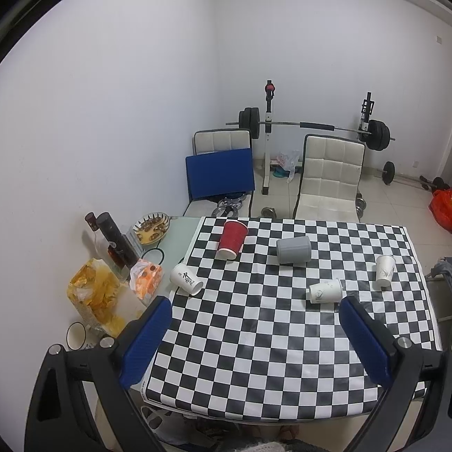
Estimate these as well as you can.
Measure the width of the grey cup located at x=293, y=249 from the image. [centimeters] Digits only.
11.1
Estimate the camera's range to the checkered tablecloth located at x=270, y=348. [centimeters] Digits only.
51.7
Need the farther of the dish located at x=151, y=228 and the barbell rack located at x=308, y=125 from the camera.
barbell rack
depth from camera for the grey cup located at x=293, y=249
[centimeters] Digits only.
65.4
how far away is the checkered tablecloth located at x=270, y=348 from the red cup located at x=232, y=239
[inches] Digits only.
14.3
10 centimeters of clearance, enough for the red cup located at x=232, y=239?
yes
